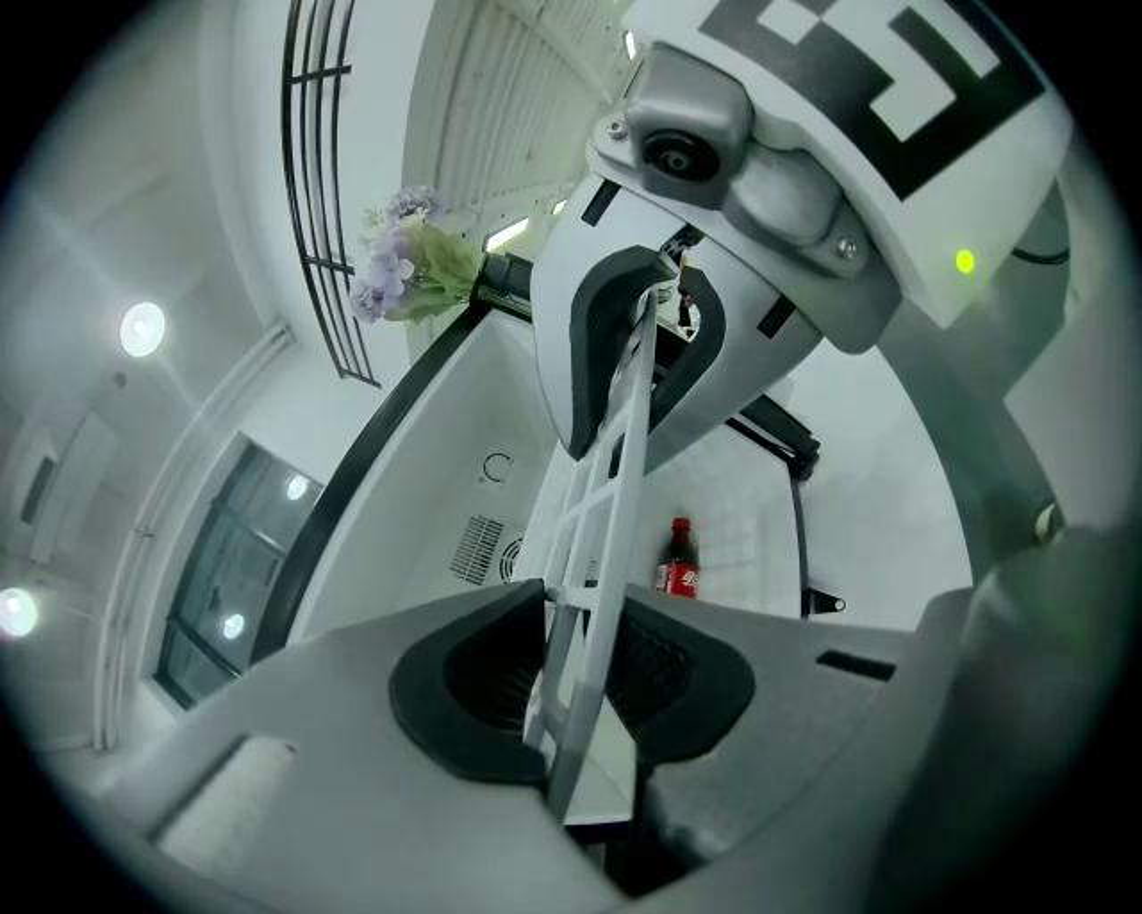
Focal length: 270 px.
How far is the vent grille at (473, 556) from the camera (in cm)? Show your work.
Real size ~ 8.6 cm
Edges: (464, 579), (488, 519)
Size in pixels = sqrt((488 - 464)**2 + (579 - 519)**2) = 65 px
Distance = focal length * real size / size in pixels = 270 * 8.6 / 65 = 35.7 cm
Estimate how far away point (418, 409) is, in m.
0.181
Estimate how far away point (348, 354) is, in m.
2.545
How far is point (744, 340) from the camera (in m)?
0.071
